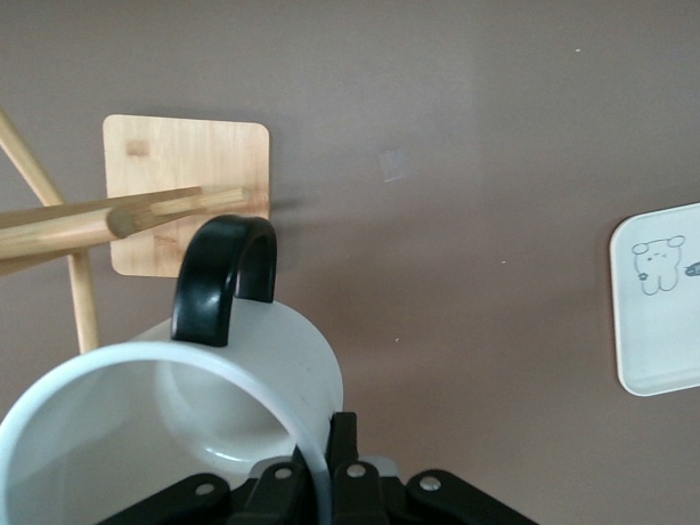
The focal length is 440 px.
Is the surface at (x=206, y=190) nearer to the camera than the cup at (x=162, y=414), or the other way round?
the cup at (x=162, y=414)

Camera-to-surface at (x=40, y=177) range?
~23.5 cm

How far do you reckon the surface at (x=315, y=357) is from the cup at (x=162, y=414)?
~8.1 cm

